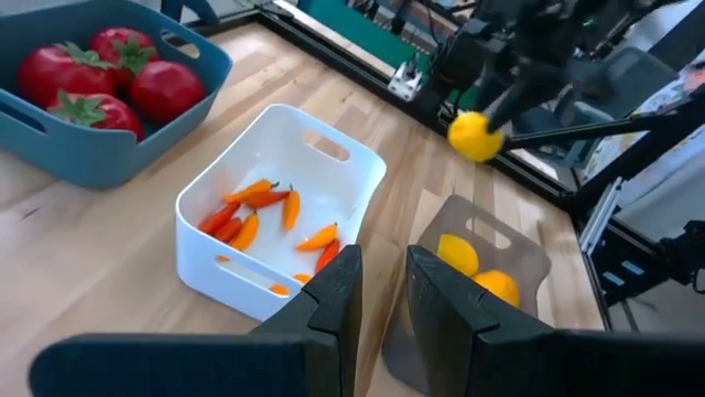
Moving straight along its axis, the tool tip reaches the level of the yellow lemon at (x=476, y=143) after twelve inches.
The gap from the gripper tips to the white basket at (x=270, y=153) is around thirteen inches.
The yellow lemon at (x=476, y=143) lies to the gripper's right.
